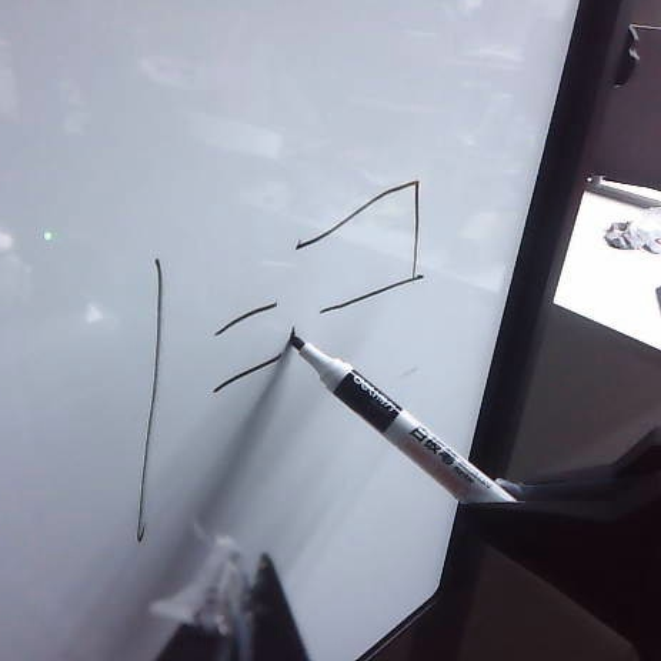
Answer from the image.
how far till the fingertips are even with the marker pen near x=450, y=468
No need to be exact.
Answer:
Approximately 15 centimetres.
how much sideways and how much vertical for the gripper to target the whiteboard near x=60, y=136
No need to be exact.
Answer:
Adjust 7 centimetres left and 3 centimetres up.
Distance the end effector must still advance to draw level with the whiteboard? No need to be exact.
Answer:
13 centimetres from the fingertips.
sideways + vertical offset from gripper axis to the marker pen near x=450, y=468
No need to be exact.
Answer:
Move the gripper 7 centimetres right and 11 centimetres down.
